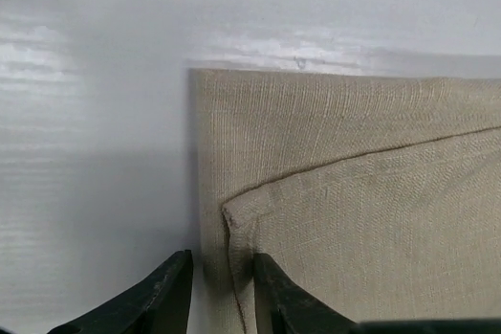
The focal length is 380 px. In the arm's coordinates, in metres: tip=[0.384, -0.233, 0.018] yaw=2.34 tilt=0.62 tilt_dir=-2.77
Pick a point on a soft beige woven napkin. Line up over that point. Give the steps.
Soft beige woven napkin: pixel (389, 191)
Where the gripper would land: (220, 257)
Error right in the picture ≈ 0.075 m
Error up in the picture ≈ 0.022 m
Picture right, in the arm's axes = (cos(yaw), sin(yaw)) = (cos(2.34), sin(2.34)) = (-0.696, 0.718)
Picture up, in the arm's axes = (-sin(yaw), cos(yaw)) = (-0.718, -0.696)
Move = error right · picture right + error up · picture up = 0.075 · (-0.696, 0.718) + 0.022 · (-0.718, -0.696) = (-0.068, 0.039) m
Target = tip + move = (0.384, -0.233) + (-0.068, 0.039) = (0.316, -0.194) m
Distance to move = √((-0.068)² + 0.039²) = 0.078 m
Lined up before moving (within 0.02 m)? 0.078 ≥ 0.02, so no
